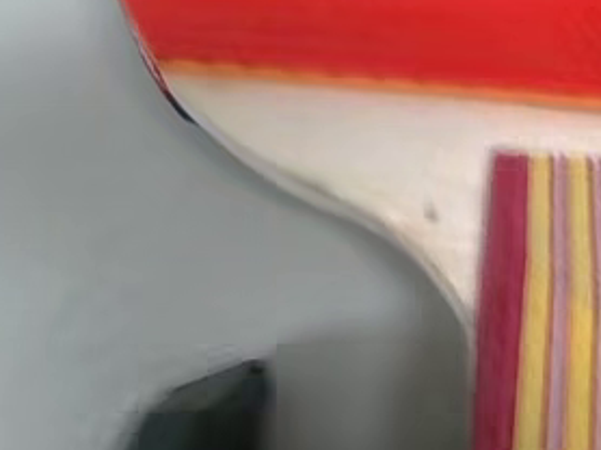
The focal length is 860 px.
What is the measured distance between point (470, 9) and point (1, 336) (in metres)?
0.075

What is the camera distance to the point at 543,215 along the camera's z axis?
0.097 m

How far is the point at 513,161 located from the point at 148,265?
5.1cm

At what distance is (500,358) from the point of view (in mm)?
89

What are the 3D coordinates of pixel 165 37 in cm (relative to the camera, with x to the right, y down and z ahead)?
(-1.6, -2.3, 11.2)

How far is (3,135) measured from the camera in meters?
0.132

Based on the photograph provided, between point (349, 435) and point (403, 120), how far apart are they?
0.039 metres

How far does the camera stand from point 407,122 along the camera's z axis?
0.105 meters

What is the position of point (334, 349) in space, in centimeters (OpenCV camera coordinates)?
(0.5, 1.6, 11.1)

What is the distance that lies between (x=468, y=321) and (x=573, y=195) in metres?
0.020

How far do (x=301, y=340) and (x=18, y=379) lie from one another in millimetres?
37

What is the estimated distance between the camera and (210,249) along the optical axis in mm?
120

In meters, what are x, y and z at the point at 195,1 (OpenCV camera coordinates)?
(-0.013, -0.028, 0.114)

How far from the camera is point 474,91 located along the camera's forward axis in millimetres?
106

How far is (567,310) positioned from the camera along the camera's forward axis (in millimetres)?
90

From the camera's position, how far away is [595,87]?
10.5 cm

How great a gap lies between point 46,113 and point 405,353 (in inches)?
2.53

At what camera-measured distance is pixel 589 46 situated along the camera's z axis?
4.21 inches
